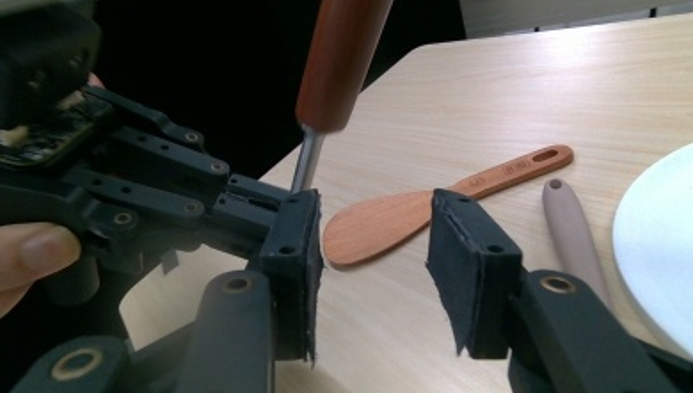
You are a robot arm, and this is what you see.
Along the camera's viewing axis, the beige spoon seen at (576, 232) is 9.4 inches out.
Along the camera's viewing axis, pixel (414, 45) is 56.8 inches out.
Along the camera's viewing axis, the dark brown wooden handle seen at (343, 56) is 4.5 inches out.
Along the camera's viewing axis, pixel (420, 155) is 16.2 inches out.
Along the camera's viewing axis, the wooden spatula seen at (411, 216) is 13.1 inches out.
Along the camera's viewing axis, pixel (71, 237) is 5.1 inches out.
